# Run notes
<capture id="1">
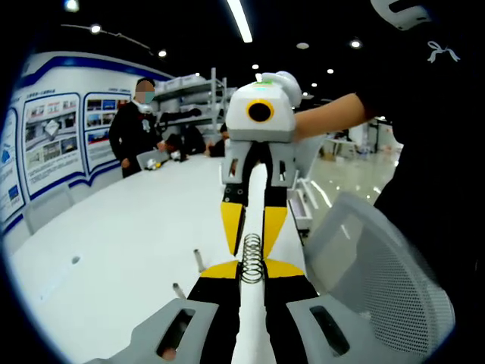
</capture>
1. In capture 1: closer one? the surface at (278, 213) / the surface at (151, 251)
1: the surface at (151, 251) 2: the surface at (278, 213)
2
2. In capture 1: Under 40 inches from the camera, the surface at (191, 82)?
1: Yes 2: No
2
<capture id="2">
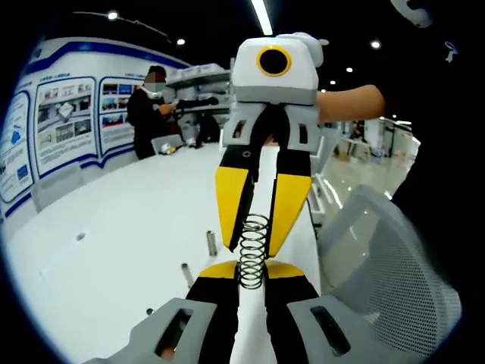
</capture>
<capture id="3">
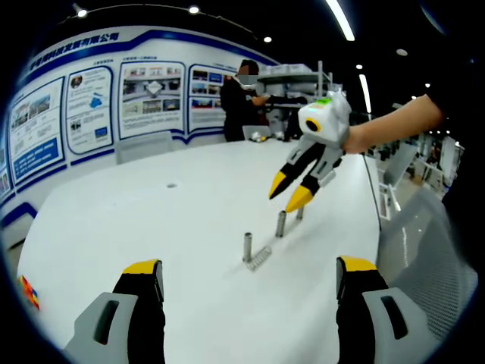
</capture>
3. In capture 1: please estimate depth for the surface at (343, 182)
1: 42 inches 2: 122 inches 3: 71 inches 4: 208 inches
2
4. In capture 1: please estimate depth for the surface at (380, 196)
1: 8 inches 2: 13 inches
1
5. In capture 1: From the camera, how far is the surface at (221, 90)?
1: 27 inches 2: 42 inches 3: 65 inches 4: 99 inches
4
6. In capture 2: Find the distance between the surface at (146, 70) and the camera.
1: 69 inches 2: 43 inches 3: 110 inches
1
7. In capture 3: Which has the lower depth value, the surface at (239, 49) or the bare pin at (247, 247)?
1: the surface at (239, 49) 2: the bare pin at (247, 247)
2
